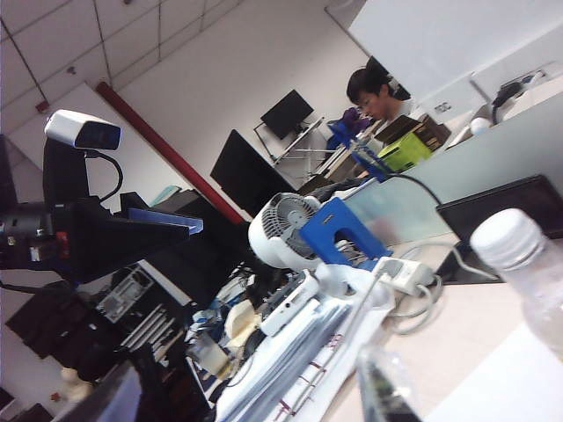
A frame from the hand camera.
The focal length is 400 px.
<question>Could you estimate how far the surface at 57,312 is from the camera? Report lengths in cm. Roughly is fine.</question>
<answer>299 cm</answer>
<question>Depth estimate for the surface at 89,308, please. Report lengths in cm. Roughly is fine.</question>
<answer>307 cm</answer>
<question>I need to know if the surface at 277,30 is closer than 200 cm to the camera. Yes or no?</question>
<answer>no</answer>
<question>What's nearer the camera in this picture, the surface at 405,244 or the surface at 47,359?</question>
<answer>the surface at 405,244</answer>
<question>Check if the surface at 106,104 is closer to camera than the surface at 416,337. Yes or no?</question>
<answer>no</answer>
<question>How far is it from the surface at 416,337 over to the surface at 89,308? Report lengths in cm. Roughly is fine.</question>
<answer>302 cm</answer>
